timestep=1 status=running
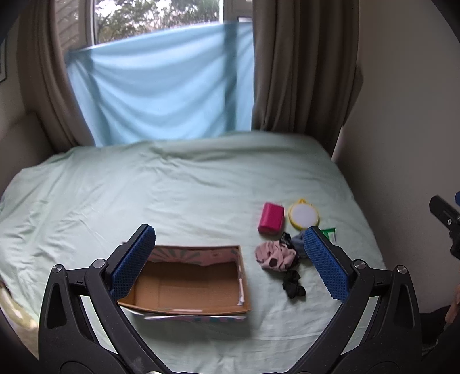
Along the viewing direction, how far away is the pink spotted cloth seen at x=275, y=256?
Around 43.8 centimetres.
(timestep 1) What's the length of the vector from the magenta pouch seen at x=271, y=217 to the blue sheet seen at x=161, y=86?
Around 89.8 centimetres.
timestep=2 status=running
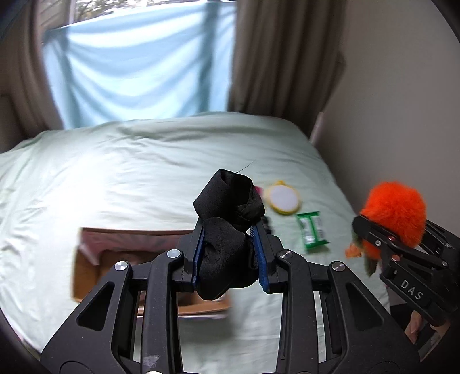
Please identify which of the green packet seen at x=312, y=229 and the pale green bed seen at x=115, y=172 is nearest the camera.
The green packet.
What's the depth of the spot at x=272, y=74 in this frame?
Around 72.8 centimetres.
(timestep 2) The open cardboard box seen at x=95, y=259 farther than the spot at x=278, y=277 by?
Around 24.5 centimetres.
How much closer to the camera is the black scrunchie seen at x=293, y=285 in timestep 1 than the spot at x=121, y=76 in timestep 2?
34.2 centimetres.
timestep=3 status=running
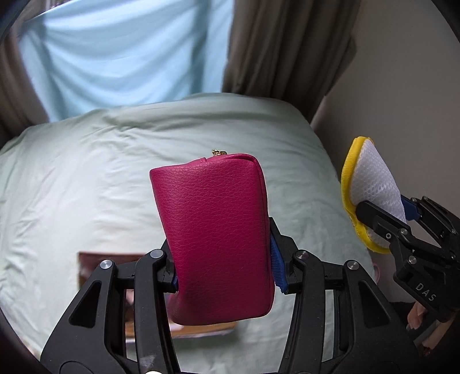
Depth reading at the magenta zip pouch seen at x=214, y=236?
Around 8.1 centimetres.
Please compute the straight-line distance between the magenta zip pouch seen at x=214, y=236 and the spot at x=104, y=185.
Around 53.2 centimetres.
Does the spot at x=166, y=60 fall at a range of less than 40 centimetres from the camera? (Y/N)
N.
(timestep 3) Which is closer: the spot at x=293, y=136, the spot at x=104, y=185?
The spot at x=104, y=185.
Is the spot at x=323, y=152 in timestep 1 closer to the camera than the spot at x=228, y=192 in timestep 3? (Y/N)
N.
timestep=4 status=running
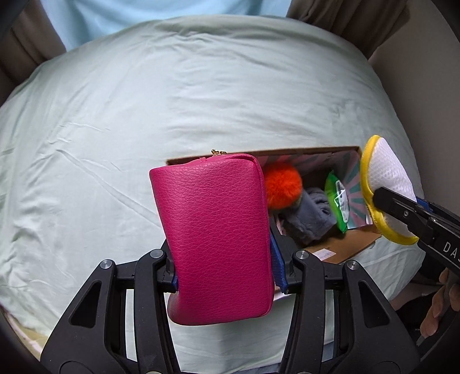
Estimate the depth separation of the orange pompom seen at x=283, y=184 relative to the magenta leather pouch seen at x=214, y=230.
Around 14.8 centimetres.
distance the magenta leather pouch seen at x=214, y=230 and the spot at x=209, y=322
Around 5.5 centimetres.
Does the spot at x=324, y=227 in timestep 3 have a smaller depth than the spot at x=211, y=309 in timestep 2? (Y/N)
N.
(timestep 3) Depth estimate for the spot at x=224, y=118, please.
Around 64.4 centimetres.
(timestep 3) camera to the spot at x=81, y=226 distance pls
Around 36.1 centimetres.
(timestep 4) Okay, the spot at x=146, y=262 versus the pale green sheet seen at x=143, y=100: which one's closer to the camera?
The spot at x=146, y=262.
